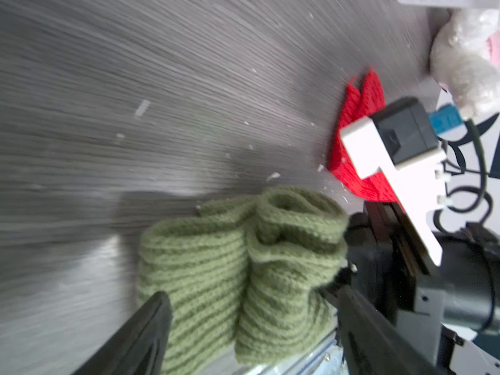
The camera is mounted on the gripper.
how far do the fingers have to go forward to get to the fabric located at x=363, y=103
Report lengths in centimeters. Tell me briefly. Approx. 20 cm.
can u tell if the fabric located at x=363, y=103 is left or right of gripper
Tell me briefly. I'm going with right.
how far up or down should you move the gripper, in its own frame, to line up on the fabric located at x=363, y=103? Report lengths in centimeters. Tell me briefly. That's 4 cm up, gripper frame.
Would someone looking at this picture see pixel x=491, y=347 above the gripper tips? No.
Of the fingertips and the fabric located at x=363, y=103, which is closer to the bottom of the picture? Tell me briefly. The fingertips are closer to the bottom edge than the fabric located at x=363, y=103.
